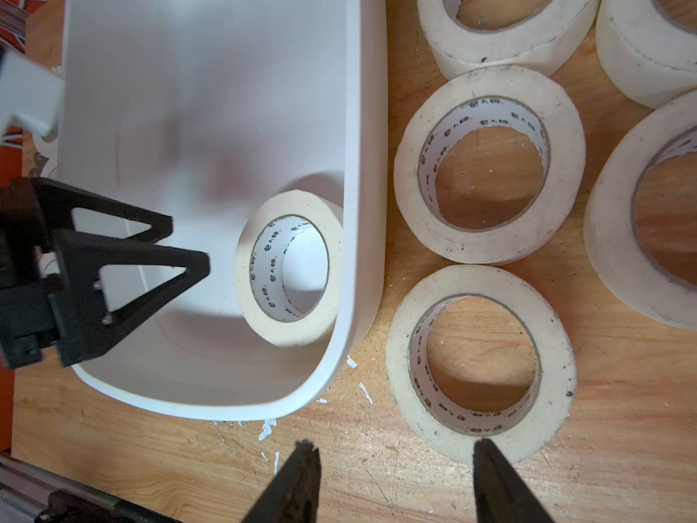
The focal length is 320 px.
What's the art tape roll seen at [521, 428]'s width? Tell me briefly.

Approximately 11.2 centimeters.

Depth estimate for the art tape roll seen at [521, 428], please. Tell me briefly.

18.3 centimeters, roughly.

